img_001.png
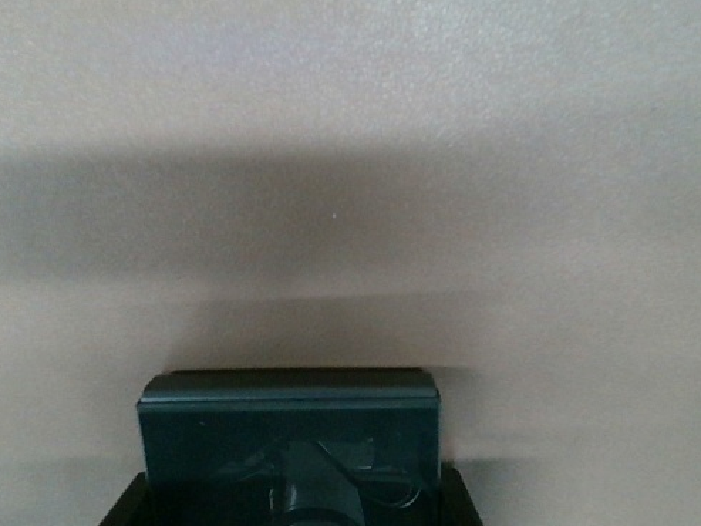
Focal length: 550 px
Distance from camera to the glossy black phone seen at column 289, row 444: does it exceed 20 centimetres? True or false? False
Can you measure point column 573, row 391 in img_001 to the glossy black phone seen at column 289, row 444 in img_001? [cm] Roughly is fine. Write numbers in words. Seven centimetres
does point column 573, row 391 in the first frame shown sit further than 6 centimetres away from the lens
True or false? True
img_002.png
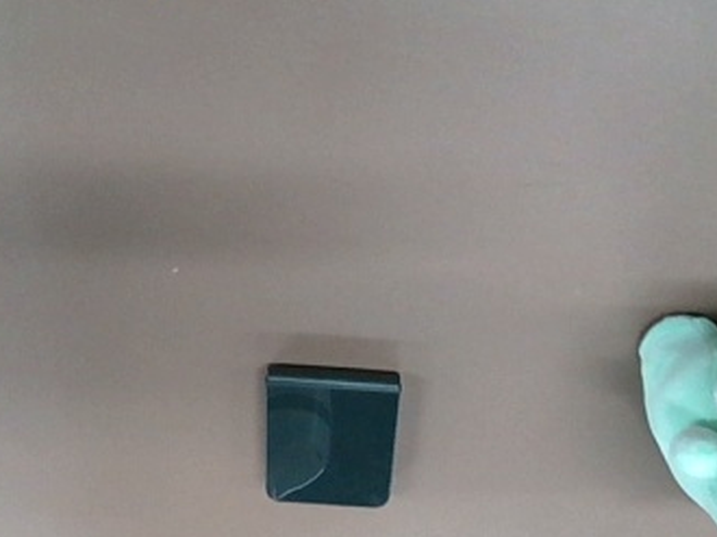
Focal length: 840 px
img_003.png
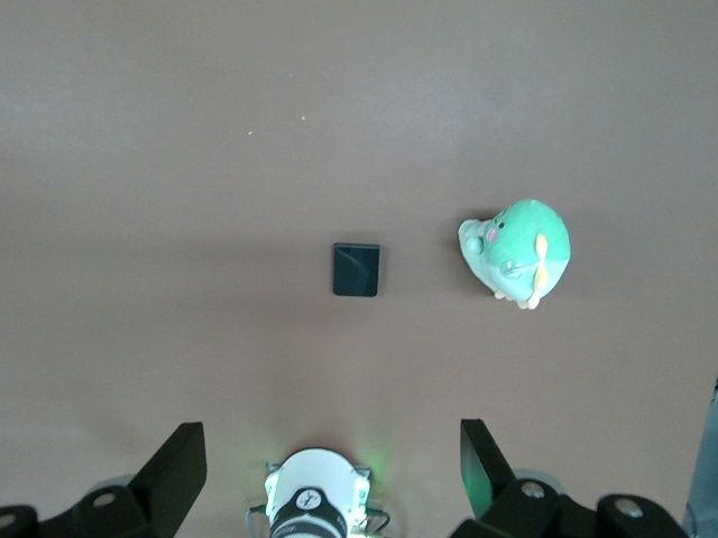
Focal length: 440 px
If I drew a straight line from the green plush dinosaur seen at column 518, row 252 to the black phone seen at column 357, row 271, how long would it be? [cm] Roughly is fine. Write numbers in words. Twenty-six centimetres
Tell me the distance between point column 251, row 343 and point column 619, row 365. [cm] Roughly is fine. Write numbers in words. Sixty-two centimetres
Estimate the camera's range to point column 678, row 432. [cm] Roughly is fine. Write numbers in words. Seventy-six centimetres
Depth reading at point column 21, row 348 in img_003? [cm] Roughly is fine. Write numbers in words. Seventy-four centimetres
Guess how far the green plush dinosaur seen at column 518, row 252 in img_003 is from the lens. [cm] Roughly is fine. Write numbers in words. Fifty-one centimetres
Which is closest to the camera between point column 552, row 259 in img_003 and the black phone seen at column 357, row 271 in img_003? Point column 552, row 259 in img_003
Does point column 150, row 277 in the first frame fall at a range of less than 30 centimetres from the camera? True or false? True
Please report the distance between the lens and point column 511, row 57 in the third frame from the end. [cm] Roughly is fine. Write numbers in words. Twelve centimetres
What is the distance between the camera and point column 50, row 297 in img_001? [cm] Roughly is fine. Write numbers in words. Thirteen centimetres
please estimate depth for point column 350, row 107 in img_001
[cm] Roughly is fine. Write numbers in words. Twelve centimetres
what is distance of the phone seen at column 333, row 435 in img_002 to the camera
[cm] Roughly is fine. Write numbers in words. Forty-five centimetres
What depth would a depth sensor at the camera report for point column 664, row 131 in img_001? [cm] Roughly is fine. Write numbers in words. Twelve centimetres
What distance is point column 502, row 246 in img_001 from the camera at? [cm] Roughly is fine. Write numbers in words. Thirteen centimetres
